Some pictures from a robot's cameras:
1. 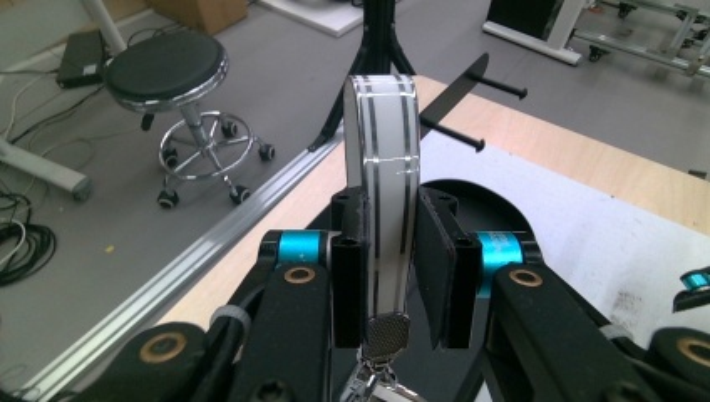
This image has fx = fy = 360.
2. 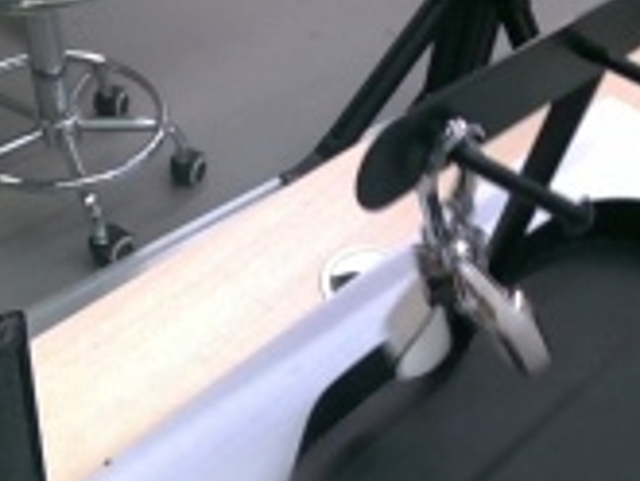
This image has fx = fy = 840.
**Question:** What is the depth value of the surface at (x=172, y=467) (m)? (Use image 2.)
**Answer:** 0.33 m

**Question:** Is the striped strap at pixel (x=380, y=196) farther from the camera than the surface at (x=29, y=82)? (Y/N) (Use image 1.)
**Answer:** N

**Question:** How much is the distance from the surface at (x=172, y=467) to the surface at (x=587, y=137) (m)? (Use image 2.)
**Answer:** 0.33 m

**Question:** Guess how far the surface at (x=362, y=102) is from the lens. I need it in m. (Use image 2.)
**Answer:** 1.41 m

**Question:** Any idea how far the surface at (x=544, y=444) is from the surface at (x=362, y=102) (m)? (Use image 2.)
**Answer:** 1.10 m

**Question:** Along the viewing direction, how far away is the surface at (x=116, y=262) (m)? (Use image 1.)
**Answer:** 1.10 m

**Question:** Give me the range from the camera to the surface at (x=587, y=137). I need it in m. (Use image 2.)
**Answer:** 0.52 m

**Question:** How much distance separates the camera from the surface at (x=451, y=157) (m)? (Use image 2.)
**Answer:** 0.19 m

